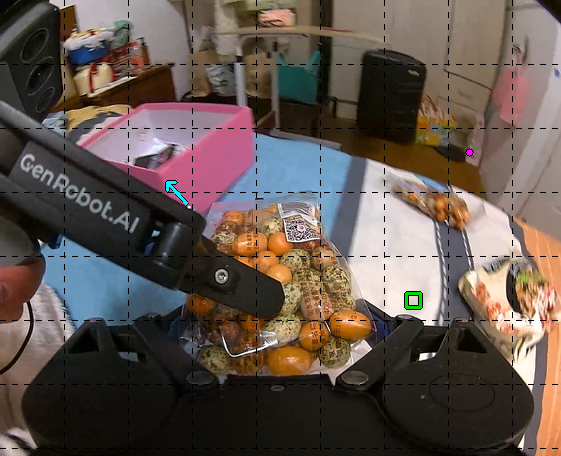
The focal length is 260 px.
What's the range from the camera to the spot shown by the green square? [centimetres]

27.1

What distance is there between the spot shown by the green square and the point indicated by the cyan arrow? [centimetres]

32.1

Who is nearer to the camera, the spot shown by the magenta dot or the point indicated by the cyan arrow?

point indicated by the cyan arrow

